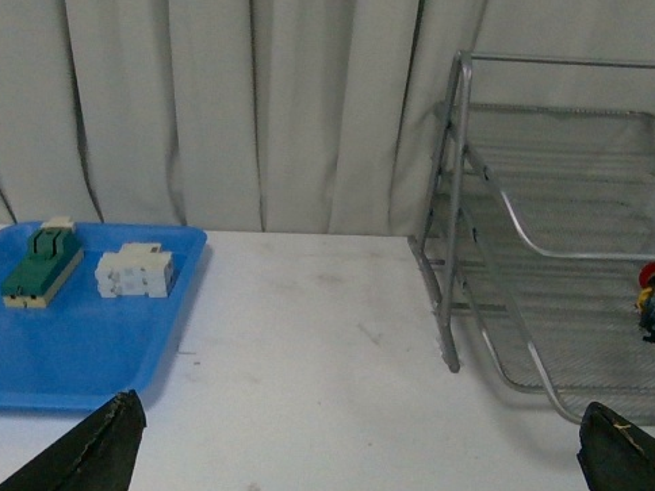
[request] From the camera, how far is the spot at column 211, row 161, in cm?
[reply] 67.9 cm
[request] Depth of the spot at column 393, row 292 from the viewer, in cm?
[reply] 62.9 cm
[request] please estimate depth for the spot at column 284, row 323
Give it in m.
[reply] 0.564 m
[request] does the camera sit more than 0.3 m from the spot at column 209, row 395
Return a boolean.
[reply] True
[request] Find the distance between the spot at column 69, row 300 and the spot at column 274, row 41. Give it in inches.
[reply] 14.3 in
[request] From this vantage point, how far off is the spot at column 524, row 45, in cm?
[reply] 62.6 cm
